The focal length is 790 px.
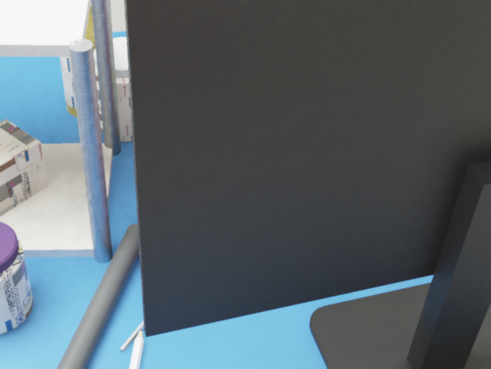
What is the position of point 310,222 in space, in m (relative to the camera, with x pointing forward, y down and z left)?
(0.635, 0.031, -0.052)

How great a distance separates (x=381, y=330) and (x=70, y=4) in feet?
1.54

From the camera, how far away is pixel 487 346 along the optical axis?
0.84 m

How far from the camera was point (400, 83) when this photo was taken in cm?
56.3

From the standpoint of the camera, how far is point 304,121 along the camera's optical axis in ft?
1.84

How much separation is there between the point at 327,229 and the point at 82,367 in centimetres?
31.0

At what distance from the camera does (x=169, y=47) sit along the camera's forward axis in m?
0.48

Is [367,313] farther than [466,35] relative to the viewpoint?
Yes

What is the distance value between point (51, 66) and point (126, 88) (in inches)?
9.60

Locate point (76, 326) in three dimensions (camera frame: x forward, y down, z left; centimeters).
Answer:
(84.8, 15.2, 18.2)

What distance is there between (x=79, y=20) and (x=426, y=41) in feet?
1.19

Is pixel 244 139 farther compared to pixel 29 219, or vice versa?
pixel 29 219

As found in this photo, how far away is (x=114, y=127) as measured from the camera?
3.368 feet

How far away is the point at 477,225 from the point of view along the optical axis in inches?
26.02

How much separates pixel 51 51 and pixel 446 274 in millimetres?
416

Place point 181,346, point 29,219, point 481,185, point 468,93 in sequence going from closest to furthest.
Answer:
point 468,93 < point 481,185 < point 181,346 < point 29,219

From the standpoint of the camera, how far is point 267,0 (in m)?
0.48

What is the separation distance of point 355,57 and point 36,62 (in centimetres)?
78.8

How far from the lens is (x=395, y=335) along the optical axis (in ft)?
2.78

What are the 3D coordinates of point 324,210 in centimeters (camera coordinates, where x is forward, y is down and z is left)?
(63.0, 2.1, -6.4)

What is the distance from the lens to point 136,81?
19.43 inches

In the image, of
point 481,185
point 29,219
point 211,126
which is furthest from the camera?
point 29,219
